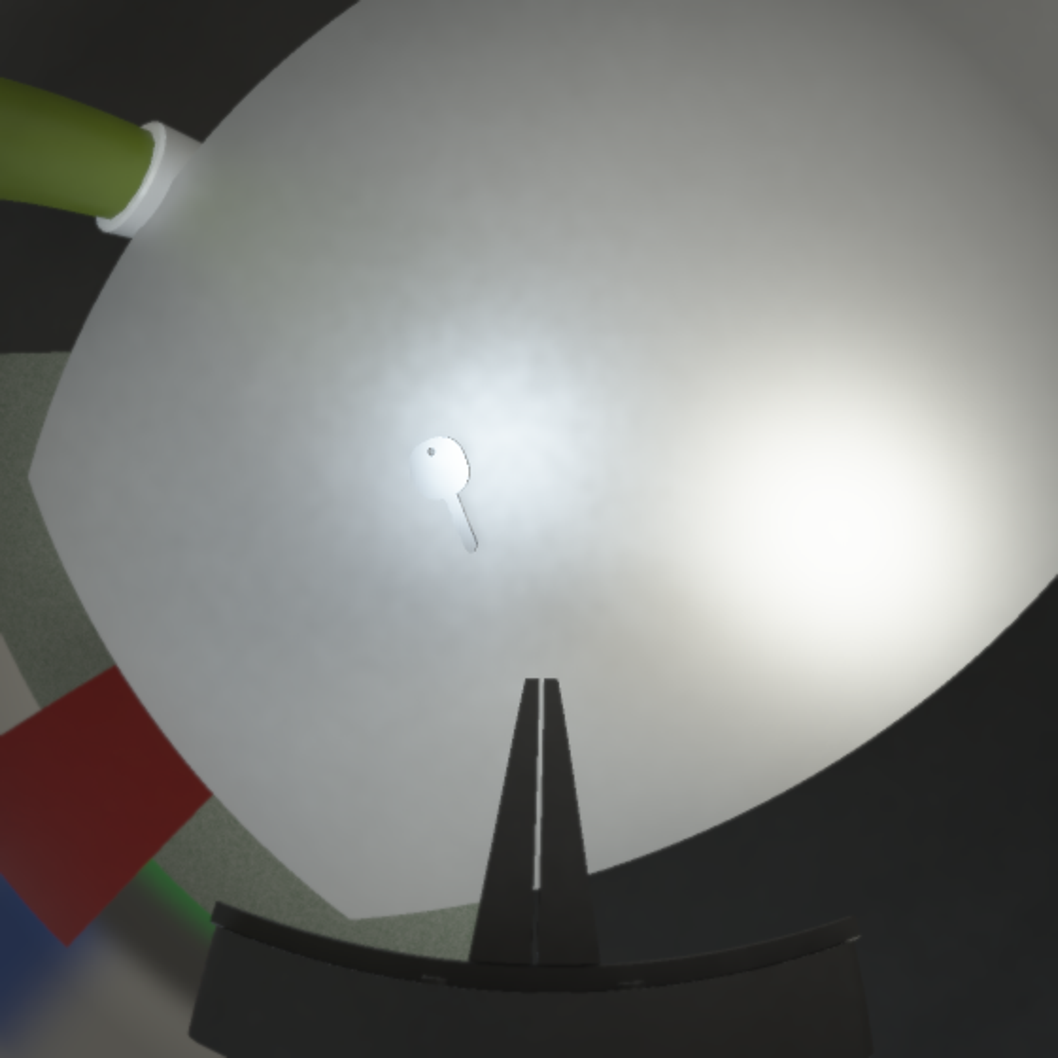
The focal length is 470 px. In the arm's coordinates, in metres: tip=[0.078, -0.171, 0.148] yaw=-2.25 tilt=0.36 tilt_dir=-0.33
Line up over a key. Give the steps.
Key: pixel (444, 480)
Spot straight below the gripper: (568, 578)
Error right in the image: about -0.056 m
Error up in the image: about 0.044 m
Image right, in the arm's axes = (cos(yaw), sin(yaw)) = (cos(-2.25), sin(-2.25)) = (-0.628, -0.778)
Image up, in the arm's axes = (-sin(yaw), cos(yaw)) = (0.778, -0.628)
Move = error right * image right + error up * image up = -0.056 * (-0.628, -0.778) + 0.044 * (0.778, -0.628) = (0.069, 0.016) m
Target = tip + move = (0.078, -0.171) + (0.069, 0.016) = (0.147, -0.155) m
Distance to move = sqrt(0.069^2 + 0.016^2) = 0.071 m
Lined up already (within 0.02 m)? 0.071 >= 0.02, so no
